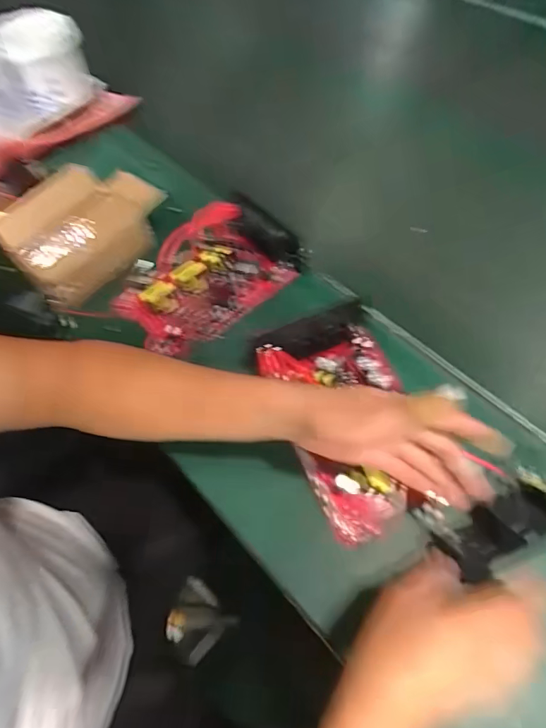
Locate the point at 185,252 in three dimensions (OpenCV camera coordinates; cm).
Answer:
(-11.2, -14.3, 54.4)

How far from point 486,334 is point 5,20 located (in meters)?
0.91

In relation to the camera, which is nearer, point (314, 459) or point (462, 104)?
point (314, 459)

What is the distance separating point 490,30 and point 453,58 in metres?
0.13

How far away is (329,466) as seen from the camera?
409 millimetres

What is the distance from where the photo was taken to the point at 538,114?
100.8cm

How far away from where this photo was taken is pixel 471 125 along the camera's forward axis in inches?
42.43

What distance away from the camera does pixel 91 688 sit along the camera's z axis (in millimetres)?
386

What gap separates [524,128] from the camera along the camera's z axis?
1.04m

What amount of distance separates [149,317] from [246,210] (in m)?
0.18

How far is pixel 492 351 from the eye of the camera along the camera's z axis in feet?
2.24

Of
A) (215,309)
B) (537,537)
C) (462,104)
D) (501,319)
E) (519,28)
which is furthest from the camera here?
(462,104)

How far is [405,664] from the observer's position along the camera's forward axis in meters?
0.28

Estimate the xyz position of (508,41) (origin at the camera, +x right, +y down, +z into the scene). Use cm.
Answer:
(53.4, -73.2, 96.7)

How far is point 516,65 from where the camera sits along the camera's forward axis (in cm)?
99.0

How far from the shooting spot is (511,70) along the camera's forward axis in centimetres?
101.4

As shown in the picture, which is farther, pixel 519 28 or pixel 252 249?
pixel 519 28

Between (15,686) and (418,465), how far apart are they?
1.059ft

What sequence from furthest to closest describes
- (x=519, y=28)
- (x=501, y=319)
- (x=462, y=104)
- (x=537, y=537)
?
(x=462, y=104), (x=519, y=28), (x=501, y=319), (x=537, y=537)

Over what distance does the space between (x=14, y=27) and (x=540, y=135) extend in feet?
3.65

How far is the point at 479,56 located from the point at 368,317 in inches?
37.64

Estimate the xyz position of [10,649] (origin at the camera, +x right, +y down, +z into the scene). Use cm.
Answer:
(-17.6, 19.2, 28.6)

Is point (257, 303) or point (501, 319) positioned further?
point (501, 319)
